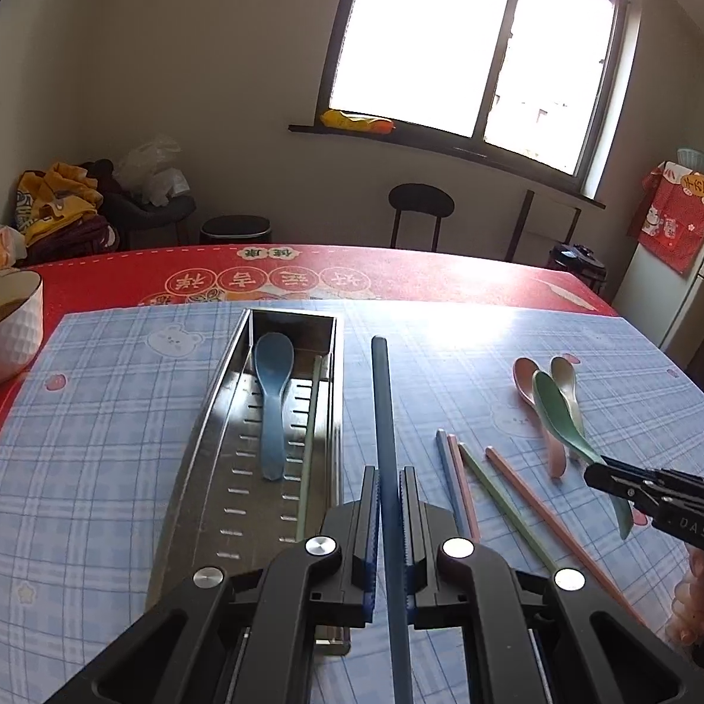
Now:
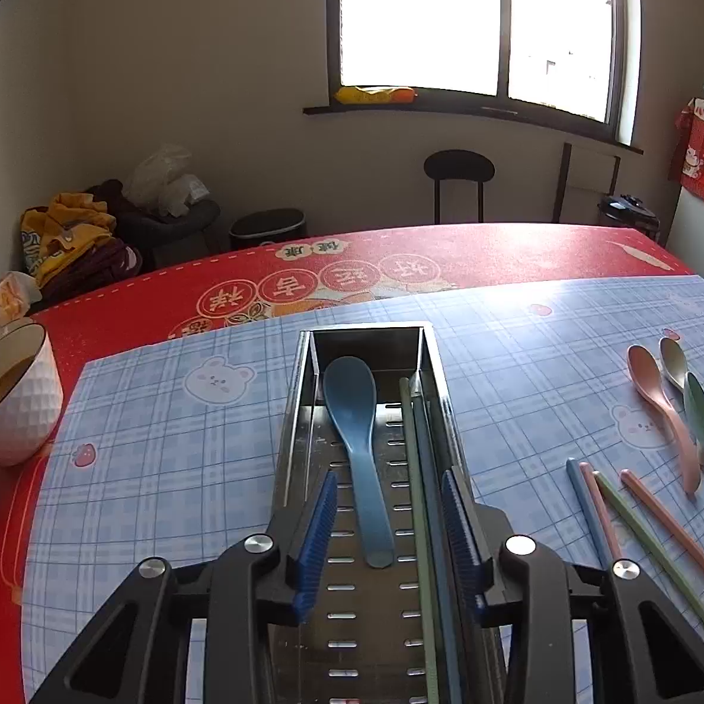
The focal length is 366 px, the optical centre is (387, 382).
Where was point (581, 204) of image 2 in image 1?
[534, 249]
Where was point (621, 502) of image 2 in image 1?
[482, 470]
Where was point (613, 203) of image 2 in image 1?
[564, 251]
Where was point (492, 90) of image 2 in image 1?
[468, 132]
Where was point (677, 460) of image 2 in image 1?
[546, 450]
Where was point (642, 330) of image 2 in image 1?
[542, 351]
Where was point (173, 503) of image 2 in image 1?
[124, 421]
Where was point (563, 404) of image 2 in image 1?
[446, 393]
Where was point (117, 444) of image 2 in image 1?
[84, 376]
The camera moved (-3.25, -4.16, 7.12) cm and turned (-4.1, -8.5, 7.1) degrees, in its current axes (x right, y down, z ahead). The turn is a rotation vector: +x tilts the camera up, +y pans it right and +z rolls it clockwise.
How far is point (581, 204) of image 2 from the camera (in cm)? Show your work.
Same point in image 1: (534, 249)
Lens distortion: too large to triangulate
Estimated depth ~ 135.0 cm
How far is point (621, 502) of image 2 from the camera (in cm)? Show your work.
Same point in image 1: (482, 470)
Lens distortion: too large to triangulate
Estimated depth ~ 19.0 cm
